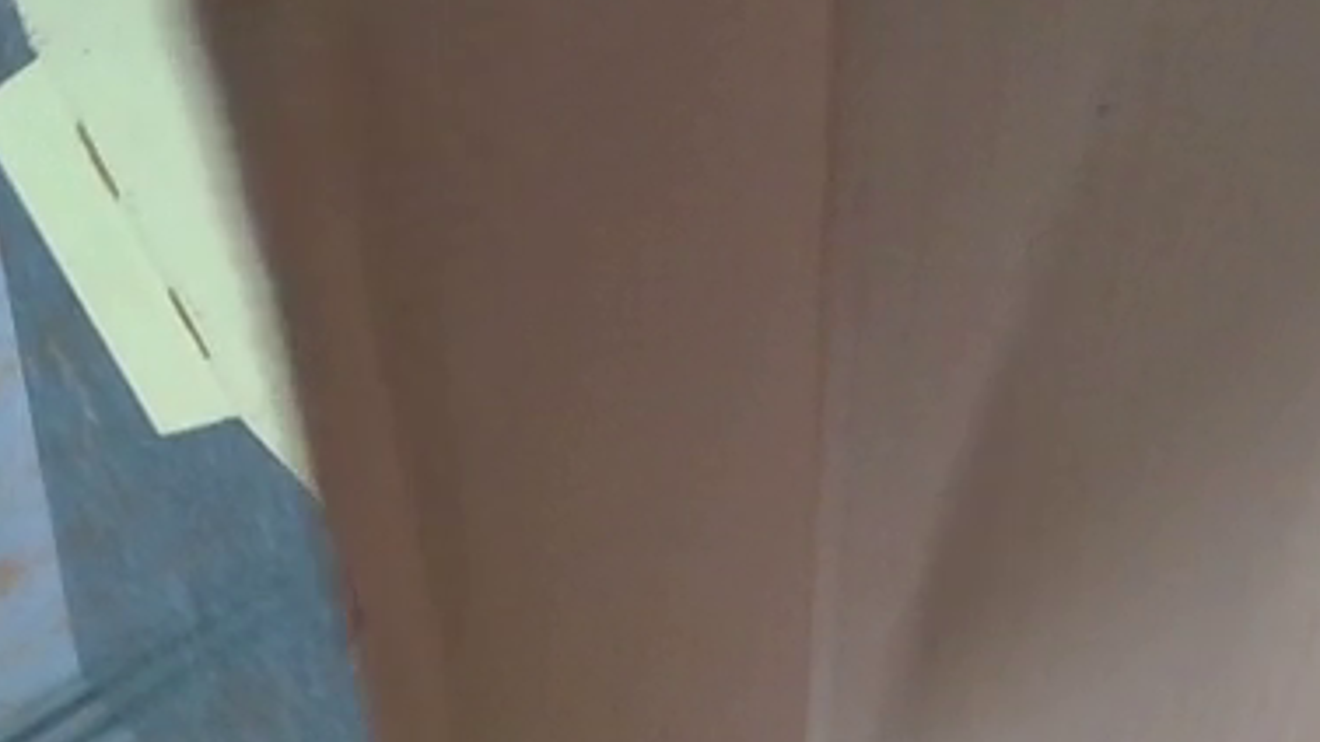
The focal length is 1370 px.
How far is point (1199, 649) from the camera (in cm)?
13.7
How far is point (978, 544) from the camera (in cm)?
10.9
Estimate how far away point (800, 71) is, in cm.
7.7
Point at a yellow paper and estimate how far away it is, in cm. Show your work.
Location: (29, 120)
Edges: (9, 81), (204, 420)
Apparent span = sqrt((204 - 9)**2 + (420 - 81)**2) = 391 px
Actual span ~ 9.8 cm
Distance from the camera = focal length * actual span / apparent span = 1370 * 9.8 / 391 = 34.3 cm
